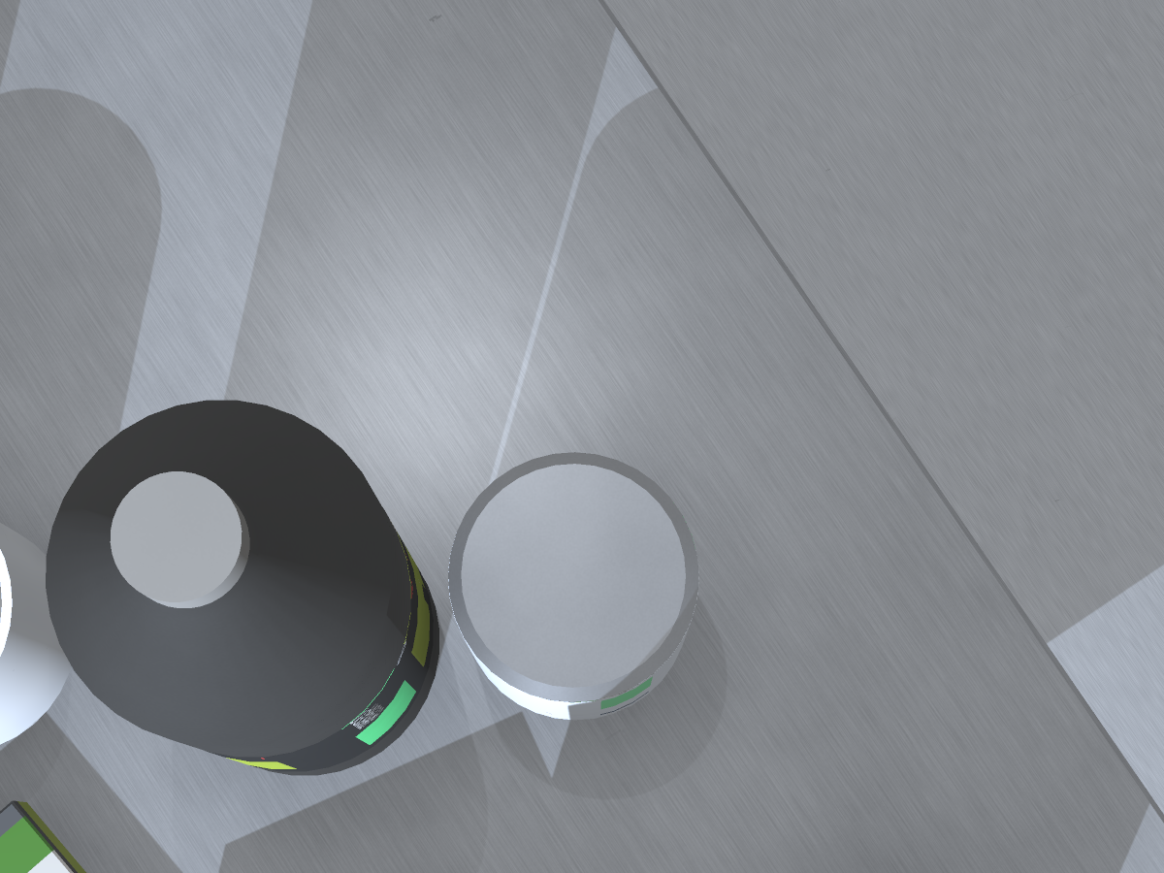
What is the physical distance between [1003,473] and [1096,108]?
0.251 metres

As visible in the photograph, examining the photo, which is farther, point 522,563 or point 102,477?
point 522,563

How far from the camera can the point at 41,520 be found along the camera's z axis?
3.290 feet

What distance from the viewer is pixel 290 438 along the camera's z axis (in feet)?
2.488

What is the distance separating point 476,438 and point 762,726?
0.134 meters

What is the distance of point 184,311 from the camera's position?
101.3 cm

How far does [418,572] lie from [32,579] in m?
0.119

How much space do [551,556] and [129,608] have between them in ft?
0.641

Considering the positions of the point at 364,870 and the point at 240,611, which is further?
the point at 364,870

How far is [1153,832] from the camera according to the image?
0.986 metres

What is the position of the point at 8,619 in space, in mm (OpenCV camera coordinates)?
(-168, 54, 888)

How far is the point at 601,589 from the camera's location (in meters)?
0.888

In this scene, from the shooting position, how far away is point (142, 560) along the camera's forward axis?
2.257ft

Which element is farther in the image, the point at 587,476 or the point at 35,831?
the point at 35,831

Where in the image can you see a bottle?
(242, 591)

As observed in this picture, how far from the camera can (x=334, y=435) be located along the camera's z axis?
3.302 ft

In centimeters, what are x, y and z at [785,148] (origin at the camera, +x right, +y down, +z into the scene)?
(13.3, -18.9, 198.6)

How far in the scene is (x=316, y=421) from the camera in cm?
100.7
